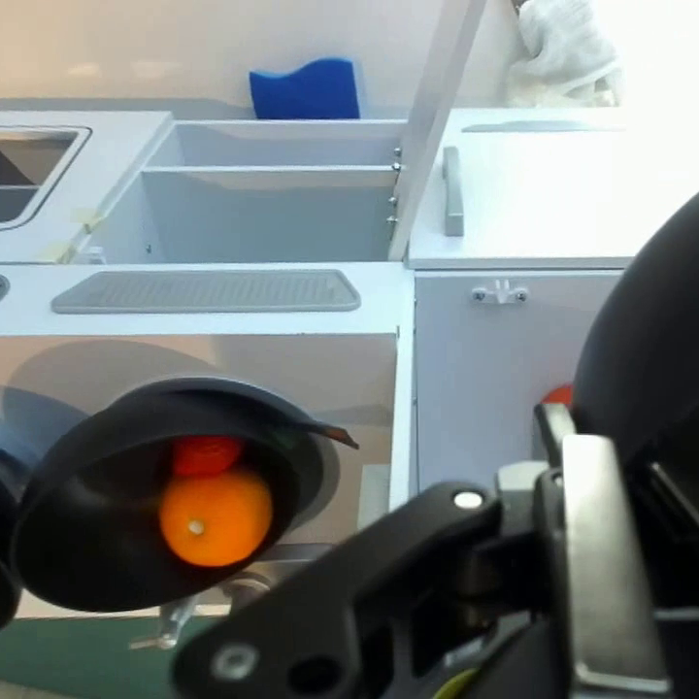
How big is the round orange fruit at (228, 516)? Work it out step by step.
Physical size ≈ 7.2 cm
Endpoints: (161, 527), (272, 510)
Size in the image = sqrt((272 - 161)^2 + (527 - 510)^2) = 112 px
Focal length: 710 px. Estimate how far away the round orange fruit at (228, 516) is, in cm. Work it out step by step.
Distance from the camera = focal length * physical size / size in the image = 710 * 7.2 / 112 = 45.6 cm
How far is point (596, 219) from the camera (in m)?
0.542
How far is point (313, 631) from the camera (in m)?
0.084
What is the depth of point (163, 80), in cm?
77.1
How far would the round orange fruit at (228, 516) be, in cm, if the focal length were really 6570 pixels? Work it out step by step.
Distance from the camera = focal length * physical size / size in the image = 6570 * 7.2 / 112 = 422.4 cm
